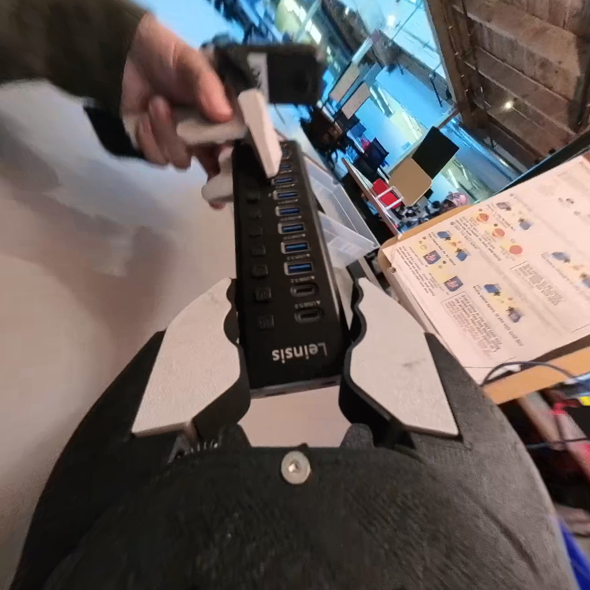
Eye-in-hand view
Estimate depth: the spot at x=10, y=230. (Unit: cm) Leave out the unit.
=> 18.3
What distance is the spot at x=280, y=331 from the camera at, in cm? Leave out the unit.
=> 11.2
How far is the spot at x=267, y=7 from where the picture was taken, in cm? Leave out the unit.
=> 429.4
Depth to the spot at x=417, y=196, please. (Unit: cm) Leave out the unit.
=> 185.1
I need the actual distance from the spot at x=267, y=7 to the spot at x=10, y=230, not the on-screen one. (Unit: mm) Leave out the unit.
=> 6427
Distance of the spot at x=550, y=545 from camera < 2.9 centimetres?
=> No.
